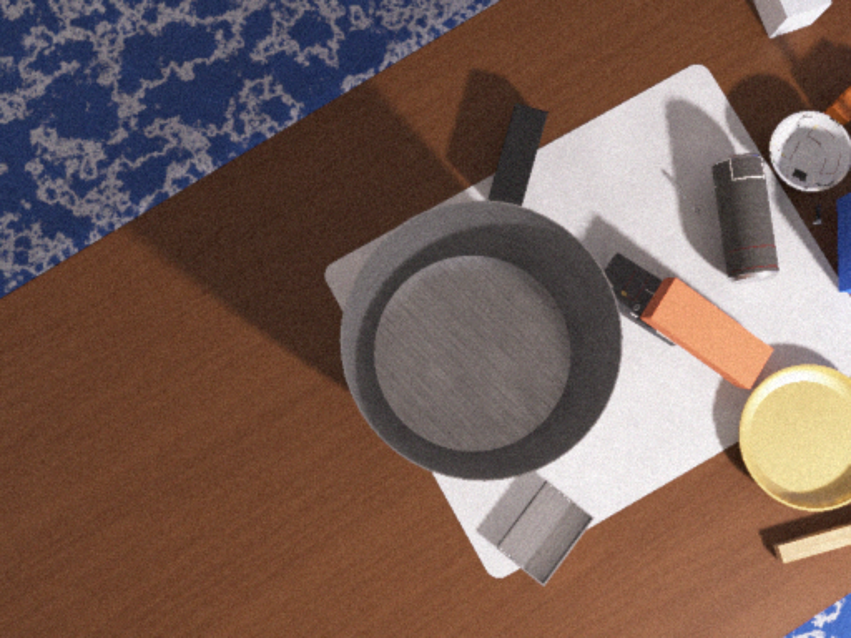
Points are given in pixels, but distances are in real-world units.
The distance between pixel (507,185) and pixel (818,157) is 14.0 inches.
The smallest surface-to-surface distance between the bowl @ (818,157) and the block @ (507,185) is 9.6 inches.
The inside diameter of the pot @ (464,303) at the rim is 10.0 inches.
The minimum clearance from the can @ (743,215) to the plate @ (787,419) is 3.8 inches.
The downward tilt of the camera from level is 83 deg.
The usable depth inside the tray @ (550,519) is 0.6 inches.
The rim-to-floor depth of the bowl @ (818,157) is 1.2 inches.
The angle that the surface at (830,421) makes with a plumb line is 90 deg.
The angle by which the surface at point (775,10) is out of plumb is 1 deg.
